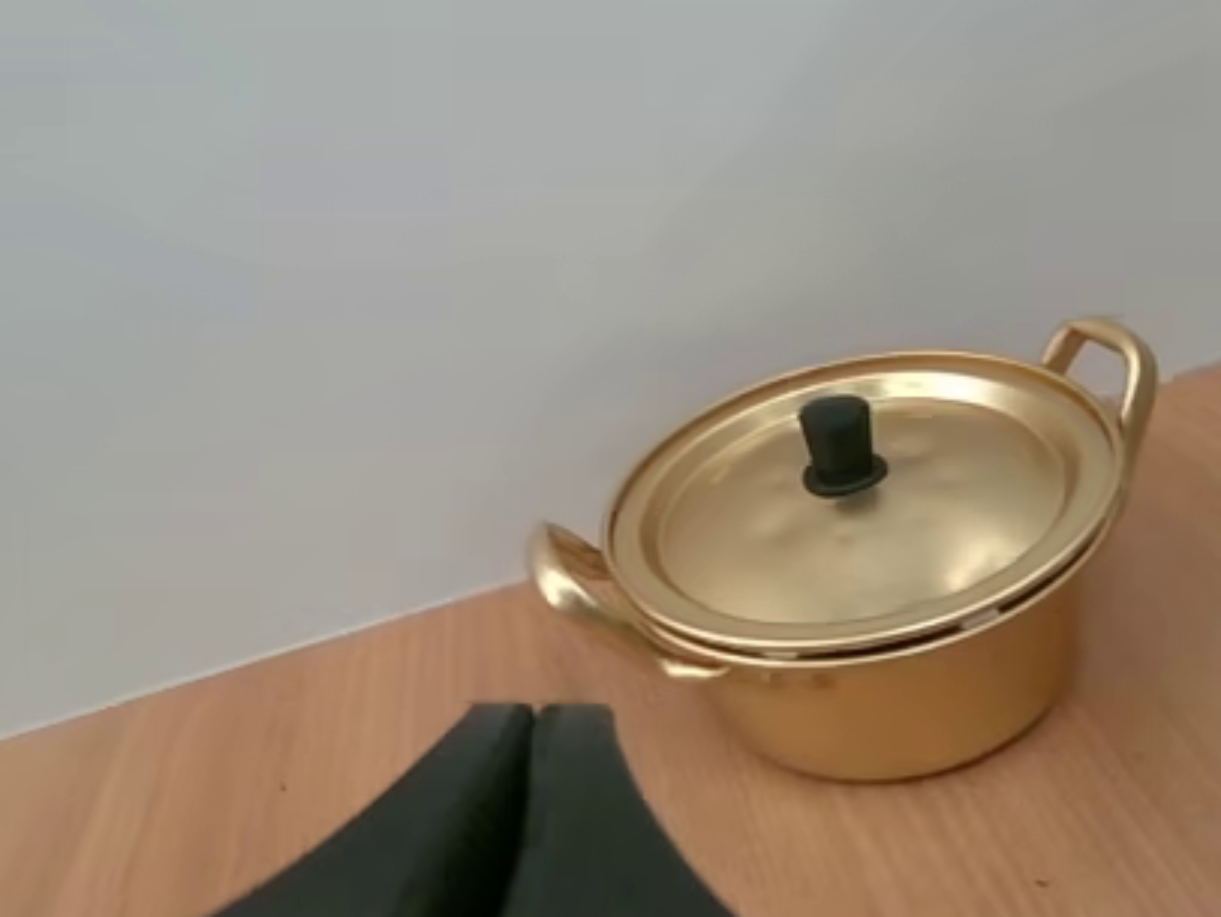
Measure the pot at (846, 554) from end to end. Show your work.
True size ≈ 16.0 cm
Edges: (581, 620), (1109, 528)
Size in pixels = √((1109 − 581)² + (620 − 528)²) = 536 px
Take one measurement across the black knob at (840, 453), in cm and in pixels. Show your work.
True size ≈ 3.3 cm
Edges: (830, 398), (849, 496)
Size in pixels = √((849 − 830)² + (496 − 398)²) = 100 px
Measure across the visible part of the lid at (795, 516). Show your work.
True size ≈ 16.9 cm
Edges: (607, 554), (1123, 451)
Size in pixels = √((1123 − 607)² + (554 − 451)²) = 526 px
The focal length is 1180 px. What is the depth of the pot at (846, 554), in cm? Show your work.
Distance from the camera = focal length × true size / size in pixels = 1180 × 16.0 / 536 = 35.2 cm
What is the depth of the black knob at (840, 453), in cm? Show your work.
Distance from the camera = focal length × true size / size in pixels = 1180 × 3.3 / 100 = 38.9 cm
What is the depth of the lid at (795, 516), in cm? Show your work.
Distance from the camera = focal length × true size / size in pixels = 1180 × 16.9 / 526 = 37.9 cm
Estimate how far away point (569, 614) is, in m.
0.364
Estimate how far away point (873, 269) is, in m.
0.490
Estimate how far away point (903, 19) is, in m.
0.442
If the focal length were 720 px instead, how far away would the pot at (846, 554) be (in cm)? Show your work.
Distance from the camera = focal length × true size / size in pixels = 720 × 16.0 / 536 = 21.5 cm
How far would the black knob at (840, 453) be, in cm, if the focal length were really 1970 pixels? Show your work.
Distance from the camera = focal length × true size / size in pixels = 1970 × 3.3 / 100 = 65.0 cm
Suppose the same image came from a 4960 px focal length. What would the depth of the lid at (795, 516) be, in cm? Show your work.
Distance from the camera = focal length × true size / size in pixels = 4960 × 16.9 / 526 = 159.4 cm
